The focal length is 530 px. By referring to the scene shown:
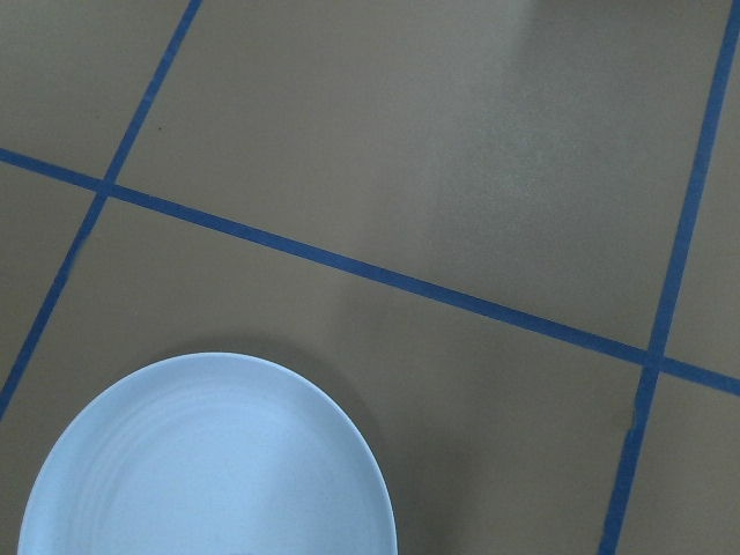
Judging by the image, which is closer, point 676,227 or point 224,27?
point 676,227

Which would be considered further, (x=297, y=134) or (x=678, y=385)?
(x=297, y=134)

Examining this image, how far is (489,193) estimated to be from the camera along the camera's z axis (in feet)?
1.218

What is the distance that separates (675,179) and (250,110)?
306mm

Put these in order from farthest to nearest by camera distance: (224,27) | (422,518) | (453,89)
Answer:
(224,27), (453,89), (422,518)

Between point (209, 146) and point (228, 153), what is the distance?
0.016 m

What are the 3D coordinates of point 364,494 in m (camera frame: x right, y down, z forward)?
(-0.004, 0.131, 0.321)

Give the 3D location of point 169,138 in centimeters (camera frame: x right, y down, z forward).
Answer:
(-15.3, -10.4, 40.4)

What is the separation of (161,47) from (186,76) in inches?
1.41

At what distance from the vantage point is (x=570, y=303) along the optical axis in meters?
0.350

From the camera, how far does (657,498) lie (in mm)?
319

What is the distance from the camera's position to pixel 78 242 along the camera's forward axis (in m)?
0.391

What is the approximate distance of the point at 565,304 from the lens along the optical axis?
35.0 cm

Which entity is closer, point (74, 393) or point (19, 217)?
point (74, 393)

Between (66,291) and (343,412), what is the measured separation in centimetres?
21.8

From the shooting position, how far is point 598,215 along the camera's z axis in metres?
0.361

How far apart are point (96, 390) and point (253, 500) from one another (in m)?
0.133

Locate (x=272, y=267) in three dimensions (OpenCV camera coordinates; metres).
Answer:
(-0.069, -0.006, 0.373)

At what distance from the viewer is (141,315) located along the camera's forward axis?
37.4 centimetres

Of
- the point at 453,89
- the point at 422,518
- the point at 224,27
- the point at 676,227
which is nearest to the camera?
the point at 422,518

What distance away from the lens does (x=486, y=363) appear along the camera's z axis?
34.6cm

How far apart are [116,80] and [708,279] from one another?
1.485 feet

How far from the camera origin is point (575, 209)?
36.3cm
